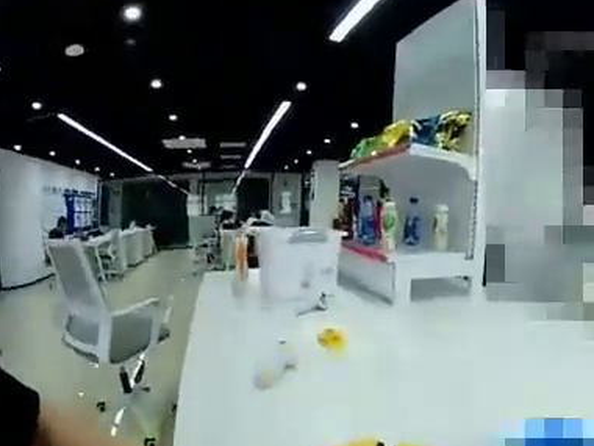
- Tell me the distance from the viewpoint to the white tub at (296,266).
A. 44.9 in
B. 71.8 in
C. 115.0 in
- A.
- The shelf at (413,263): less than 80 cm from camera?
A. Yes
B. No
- B.
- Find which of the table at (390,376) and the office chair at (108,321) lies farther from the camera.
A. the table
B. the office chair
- B.
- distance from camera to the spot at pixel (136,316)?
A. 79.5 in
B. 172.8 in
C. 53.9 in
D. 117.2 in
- C.
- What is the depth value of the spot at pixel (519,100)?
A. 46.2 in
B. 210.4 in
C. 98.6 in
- C.
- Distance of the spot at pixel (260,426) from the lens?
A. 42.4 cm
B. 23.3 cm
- A.
